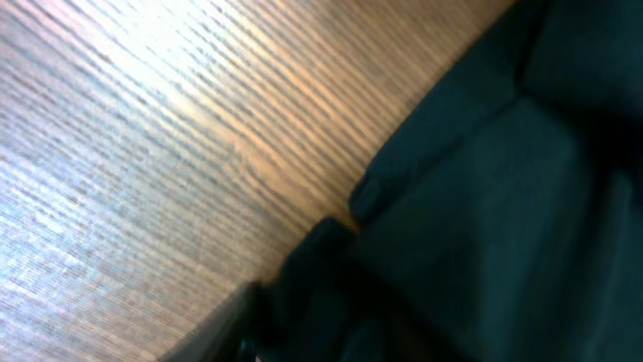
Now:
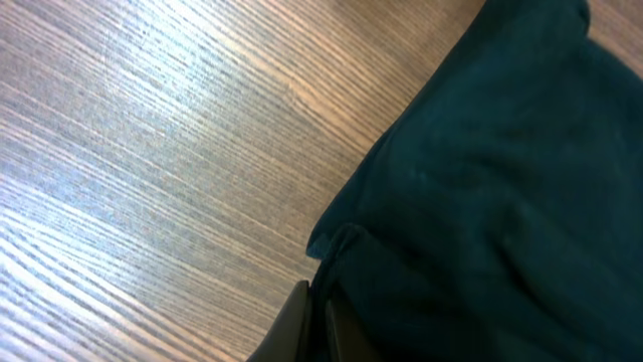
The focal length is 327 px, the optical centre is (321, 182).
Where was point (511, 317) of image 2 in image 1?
out of view
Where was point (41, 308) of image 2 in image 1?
out of view
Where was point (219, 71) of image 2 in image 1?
[111, 116]
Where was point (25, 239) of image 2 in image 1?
out of view
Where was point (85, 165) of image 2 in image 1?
out of view
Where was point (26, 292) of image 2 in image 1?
out of view
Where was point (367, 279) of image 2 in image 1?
out of view
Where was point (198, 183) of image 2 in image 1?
[66, 303]
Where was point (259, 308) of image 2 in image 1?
out of view
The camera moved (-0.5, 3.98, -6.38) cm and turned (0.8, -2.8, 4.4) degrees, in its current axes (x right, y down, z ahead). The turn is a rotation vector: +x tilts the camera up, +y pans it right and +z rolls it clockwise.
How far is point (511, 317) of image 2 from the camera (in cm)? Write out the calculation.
Match in image 1: out of view, so can't triangulate
Depth by eye ≈ 18.3 cm
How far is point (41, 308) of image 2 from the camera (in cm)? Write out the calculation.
Match in image 1: out of view, so can't triangulate
Depth by eye ≈ 15.4 cm
